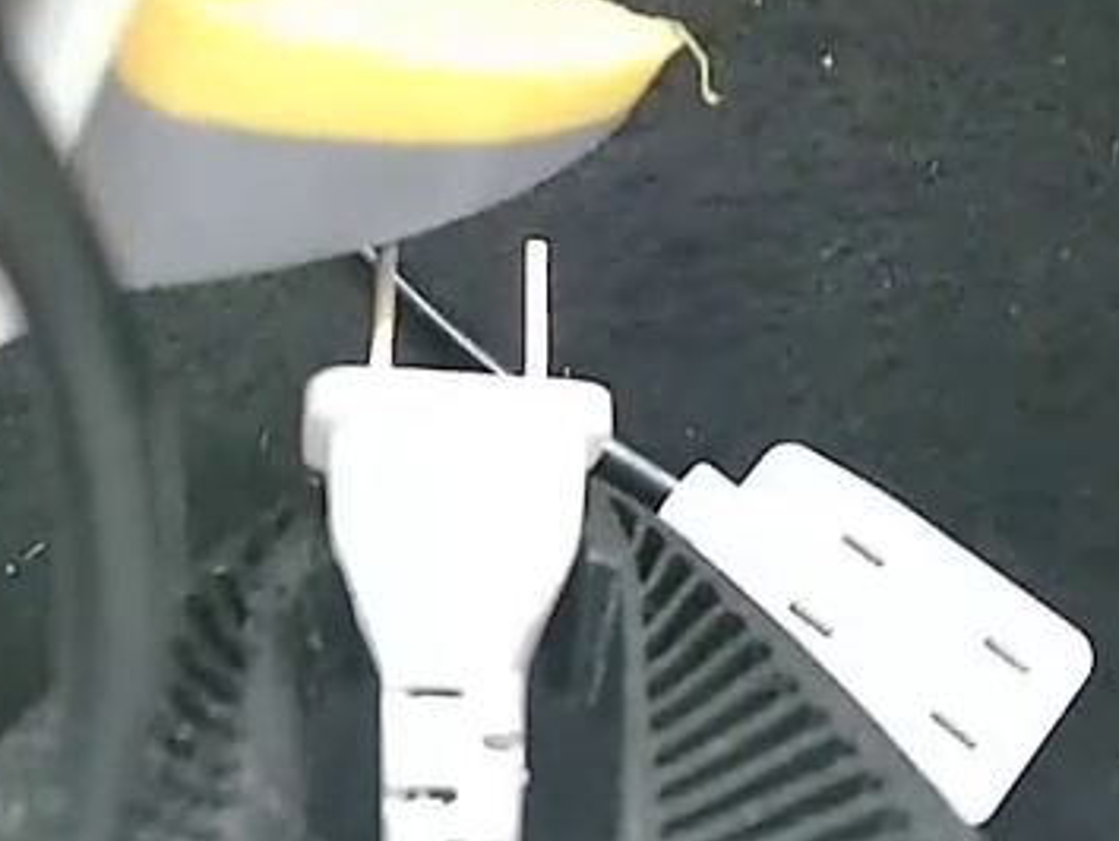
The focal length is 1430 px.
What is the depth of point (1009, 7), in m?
0.241
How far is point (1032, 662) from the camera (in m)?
0.184
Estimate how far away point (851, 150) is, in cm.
23.1
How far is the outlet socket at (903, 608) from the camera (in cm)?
18.0
